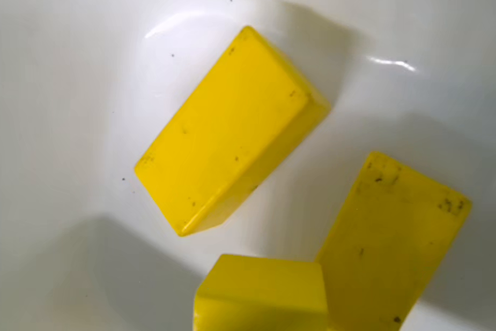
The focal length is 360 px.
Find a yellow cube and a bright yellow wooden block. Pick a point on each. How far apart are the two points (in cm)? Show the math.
Yellow cube: pixel (261, 307), depth ≈ 7.9 cm
Bright yellow wooden block: pixel (254, 108), depth ≈ 10.7 cm
Offset across the image ≈ 4.5 cm
Depth offset = 10.7 - 7.9 = 2.8 cm
Straight-line distance = sqrt(offset across the image^2 + depth offset^2) = sqrt(4.5^2 + 2.8^2) = 5.3 cm
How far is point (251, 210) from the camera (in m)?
0.134
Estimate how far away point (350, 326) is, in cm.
10.6
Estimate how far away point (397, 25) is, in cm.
9.9
